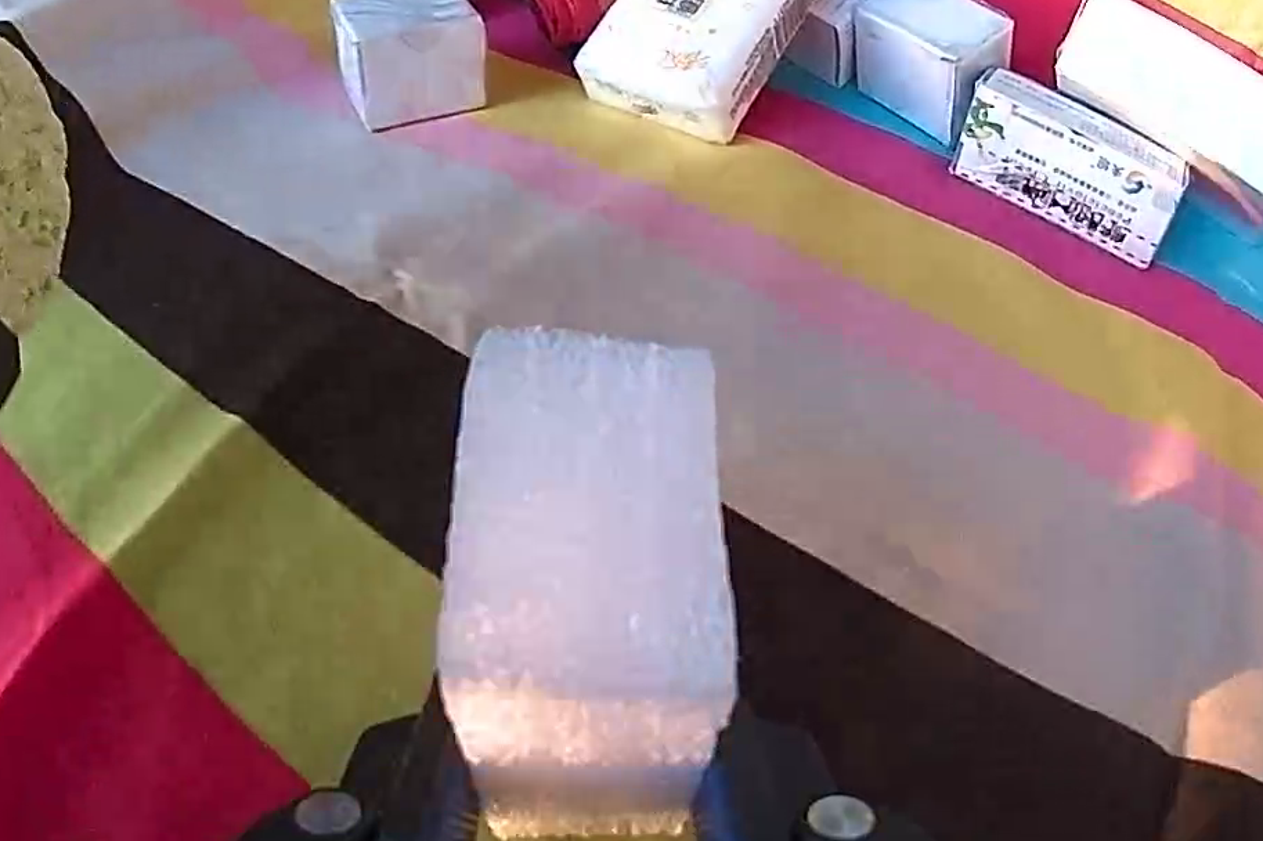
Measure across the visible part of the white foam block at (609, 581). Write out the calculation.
Real span: about 3.6 cm
Edge pixels: (444, 585), (730, 579)
Span in pixels = sqrt((730 - 444)^2 + (585 - 579)^2) = 286 px
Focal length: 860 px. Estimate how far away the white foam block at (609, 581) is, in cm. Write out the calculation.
Depth = focal length * real span / span in pixels = 860 * 3.6 / 286 = 10.8 cm
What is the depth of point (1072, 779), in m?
0.135
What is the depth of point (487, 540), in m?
0.107
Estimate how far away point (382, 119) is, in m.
0.260
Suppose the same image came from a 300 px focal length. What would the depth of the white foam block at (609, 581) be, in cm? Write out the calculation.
Depth = focal length * real span / span in pixels = 300 * 3.6 / 286 = 3.8 cm
